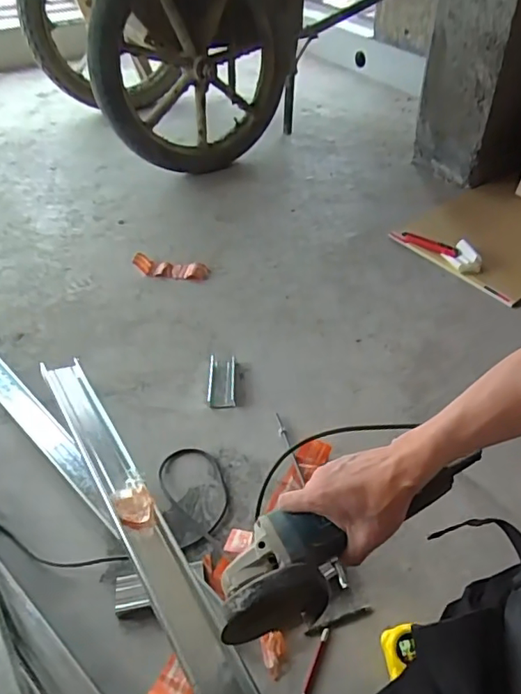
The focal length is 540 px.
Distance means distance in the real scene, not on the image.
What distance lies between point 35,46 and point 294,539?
1.65m

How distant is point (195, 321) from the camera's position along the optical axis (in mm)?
1170

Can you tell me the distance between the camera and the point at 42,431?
0.95m

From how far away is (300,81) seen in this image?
1.98 meters

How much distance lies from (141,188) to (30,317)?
568 mm

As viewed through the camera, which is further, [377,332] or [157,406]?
[377,332]

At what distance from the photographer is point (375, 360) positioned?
42.00 inches

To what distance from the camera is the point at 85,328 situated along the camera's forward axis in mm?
1158

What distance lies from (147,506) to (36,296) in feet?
2.48

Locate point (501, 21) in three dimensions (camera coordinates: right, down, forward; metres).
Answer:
(0.585, -0.790, 1.270)

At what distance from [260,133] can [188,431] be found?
3.700 feet

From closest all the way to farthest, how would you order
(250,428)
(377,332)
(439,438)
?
(439,438) < (250,428) < (377,332)

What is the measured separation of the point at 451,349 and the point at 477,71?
85.8 cm

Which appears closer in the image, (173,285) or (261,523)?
(261,523)

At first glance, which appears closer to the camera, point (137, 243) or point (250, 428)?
point (250, 428)

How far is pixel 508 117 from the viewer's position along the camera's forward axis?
1437 millimetres

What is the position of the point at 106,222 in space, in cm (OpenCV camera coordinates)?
(-38.4, -31.3, 141.3)

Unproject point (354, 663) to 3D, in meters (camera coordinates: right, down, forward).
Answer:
(0.125, 0.419, 0.687)

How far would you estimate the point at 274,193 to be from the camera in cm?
152.2

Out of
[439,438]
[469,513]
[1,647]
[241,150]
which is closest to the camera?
[439,438]

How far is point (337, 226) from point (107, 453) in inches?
37.11

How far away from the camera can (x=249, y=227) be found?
1386 millimetres

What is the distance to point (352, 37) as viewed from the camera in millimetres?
2186
